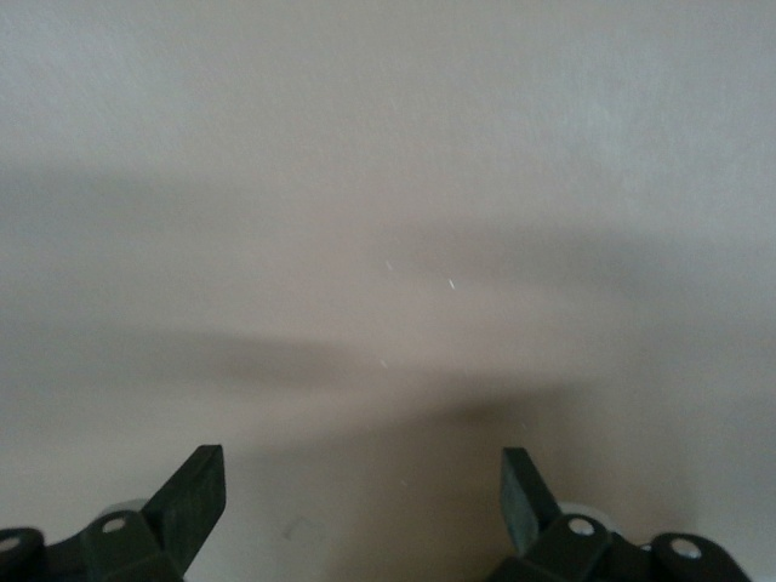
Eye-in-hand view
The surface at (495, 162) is 0.0 centimeters above the table.
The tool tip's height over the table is 10.4 centimeters.
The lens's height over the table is 24.5 centimeters.
